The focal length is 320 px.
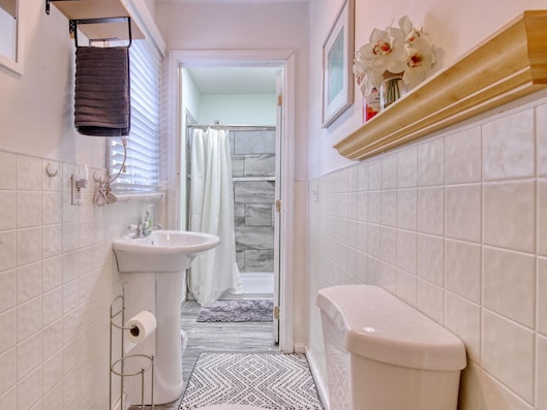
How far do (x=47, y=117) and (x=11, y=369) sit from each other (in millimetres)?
771

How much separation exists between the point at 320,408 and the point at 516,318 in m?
1.48

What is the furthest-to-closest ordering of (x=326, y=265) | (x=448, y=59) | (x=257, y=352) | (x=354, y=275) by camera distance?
(x=257, y=352) → (x=326, y=265) → (x=354, y=275) → (x=448, y=59)

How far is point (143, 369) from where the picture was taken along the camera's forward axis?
1.49 m

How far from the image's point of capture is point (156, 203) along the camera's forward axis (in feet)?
7.16

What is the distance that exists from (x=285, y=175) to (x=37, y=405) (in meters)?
1.80

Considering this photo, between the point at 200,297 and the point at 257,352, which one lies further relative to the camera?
the point at 200,297

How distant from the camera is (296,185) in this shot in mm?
2315

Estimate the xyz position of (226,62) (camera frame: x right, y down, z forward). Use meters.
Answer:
(-0.34, -1.03, 2.30)

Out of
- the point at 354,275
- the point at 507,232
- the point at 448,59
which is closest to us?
the point at 507,232

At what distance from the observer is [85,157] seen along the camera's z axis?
4.12ft

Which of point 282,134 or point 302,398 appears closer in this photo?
point 302,398

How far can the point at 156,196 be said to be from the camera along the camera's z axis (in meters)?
2.03

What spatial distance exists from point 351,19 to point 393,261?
40.6 inches

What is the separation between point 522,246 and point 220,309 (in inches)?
112

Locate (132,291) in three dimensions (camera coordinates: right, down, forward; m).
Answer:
(-0.73, 0.45, 1.60)

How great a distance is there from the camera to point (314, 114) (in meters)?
2.12

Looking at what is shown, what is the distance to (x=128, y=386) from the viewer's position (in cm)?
162

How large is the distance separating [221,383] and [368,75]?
1803 millimetres

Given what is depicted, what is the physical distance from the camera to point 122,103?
3.88ft

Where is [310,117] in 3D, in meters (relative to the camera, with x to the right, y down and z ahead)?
(0.25, -0.61, 2.26)

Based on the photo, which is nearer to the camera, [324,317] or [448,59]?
[448,59]

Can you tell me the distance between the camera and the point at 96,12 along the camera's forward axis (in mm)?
1139
